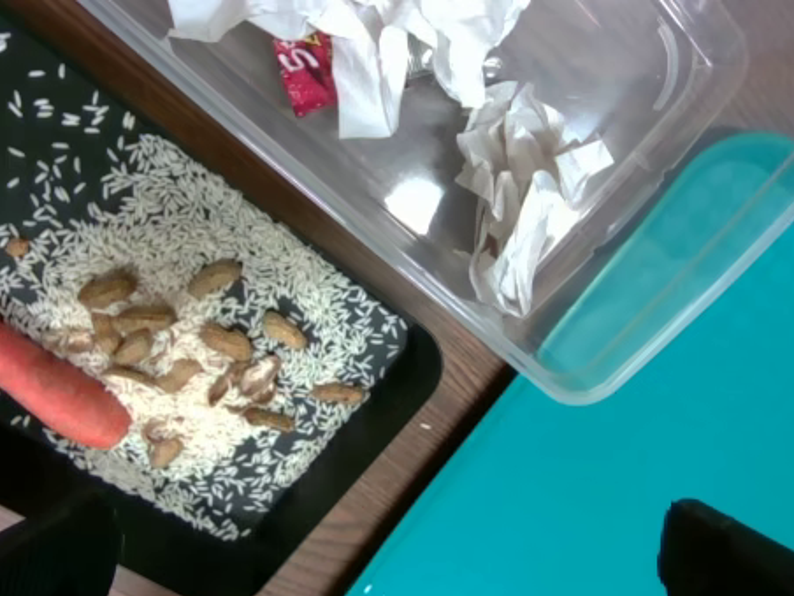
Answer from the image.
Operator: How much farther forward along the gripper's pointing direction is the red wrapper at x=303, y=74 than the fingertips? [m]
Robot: 0.175
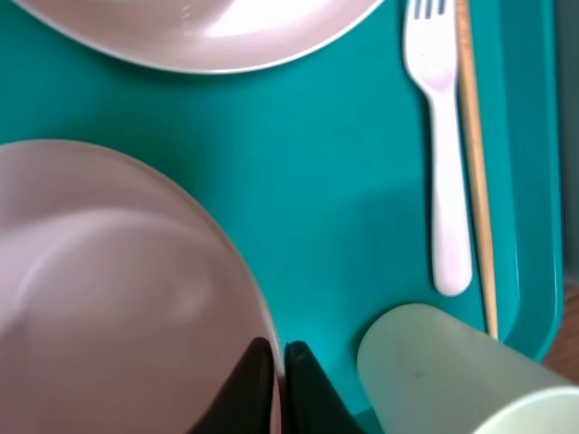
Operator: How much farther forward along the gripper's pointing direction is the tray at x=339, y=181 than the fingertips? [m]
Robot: 0.103
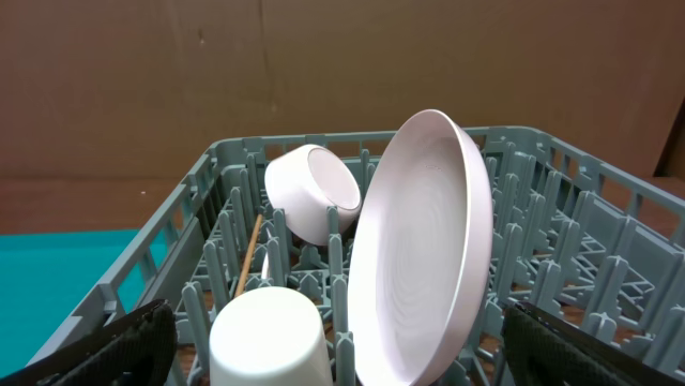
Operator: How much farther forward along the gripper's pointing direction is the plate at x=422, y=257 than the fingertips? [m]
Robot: 0.139
